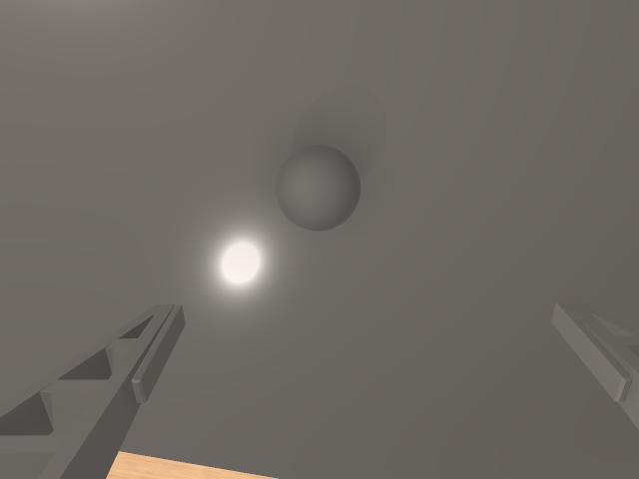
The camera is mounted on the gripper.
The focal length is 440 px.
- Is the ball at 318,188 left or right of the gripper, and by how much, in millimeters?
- Estimate: 16mm left.
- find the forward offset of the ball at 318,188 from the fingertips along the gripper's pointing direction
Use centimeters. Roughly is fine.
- 19cm more.
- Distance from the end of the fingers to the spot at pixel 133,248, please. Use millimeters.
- 342mm, roughly.
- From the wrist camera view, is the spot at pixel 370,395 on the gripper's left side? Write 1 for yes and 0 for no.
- 0
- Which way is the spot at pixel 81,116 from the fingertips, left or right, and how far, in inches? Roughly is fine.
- About 8in left, I think.
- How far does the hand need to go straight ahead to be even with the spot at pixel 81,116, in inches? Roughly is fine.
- Around 10in forward.
